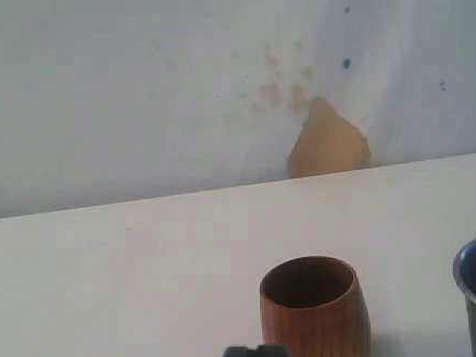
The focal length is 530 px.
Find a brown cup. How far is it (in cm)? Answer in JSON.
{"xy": [314, 314], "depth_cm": 32.0}
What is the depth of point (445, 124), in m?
0.670
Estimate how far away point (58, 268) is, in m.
0.604
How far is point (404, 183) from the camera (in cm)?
63.7
